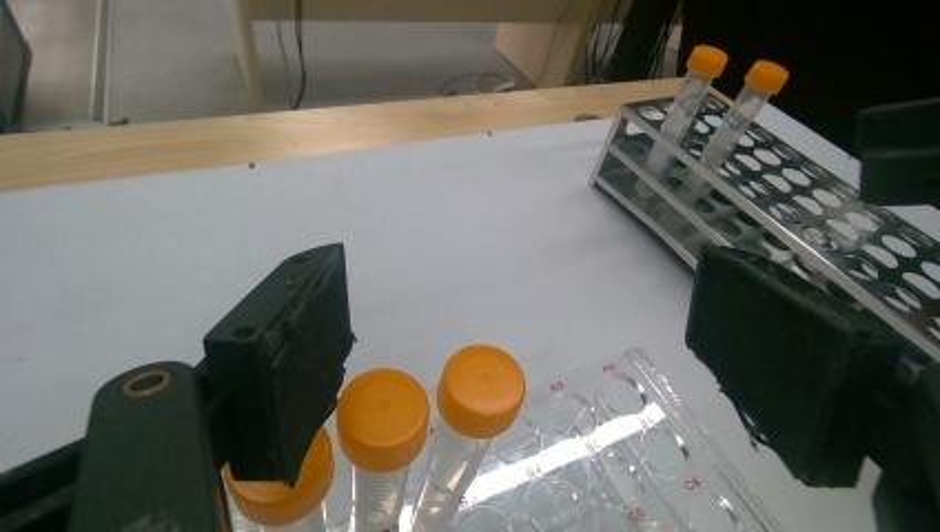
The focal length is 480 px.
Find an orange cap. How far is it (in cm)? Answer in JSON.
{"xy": [482, 389], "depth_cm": 11.4}
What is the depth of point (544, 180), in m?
0.394
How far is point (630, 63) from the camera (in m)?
1.464
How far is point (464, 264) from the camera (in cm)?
31.3
